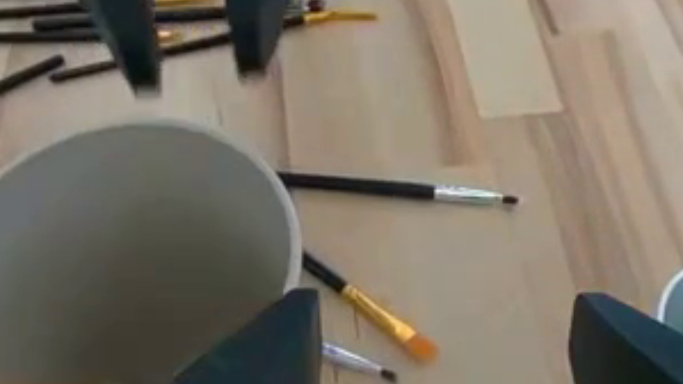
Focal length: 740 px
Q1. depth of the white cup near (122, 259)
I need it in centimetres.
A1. I'd estimate 22.2 cm.

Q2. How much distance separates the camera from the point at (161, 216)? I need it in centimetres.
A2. It's about 21.4 cm away.

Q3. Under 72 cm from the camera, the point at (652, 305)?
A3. yes

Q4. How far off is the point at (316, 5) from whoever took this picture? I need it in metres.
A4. 0.400 m from the camera.

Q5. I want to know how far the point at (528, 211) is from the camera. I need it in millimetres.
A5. The depth is 323 mm.

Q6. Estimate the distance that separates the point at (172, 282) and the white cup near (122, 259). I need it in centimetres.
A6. approx 1.7 cm

